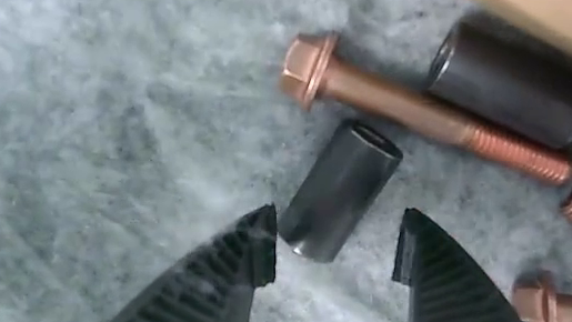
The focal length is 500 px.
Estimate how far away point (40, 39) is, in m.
0.141
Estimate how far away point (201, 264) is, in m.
0.105
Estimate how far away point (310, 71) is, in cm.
12.1
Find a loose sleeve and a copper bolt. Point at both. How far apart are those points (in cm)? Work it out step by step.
Loose sleeve: at (339, 191), depth ≈ 12.5 cm
Copper bolt: at (392, 99), depth ≈ 12.3 cm
Gap across the image ≈ 2.6 cm
Depth gap = 12.5 - 12.3 = 0.2 cm
Distance = √(gap across the image² + depth gap²) = √(2.6² + 0.2²) = 2.6 cm
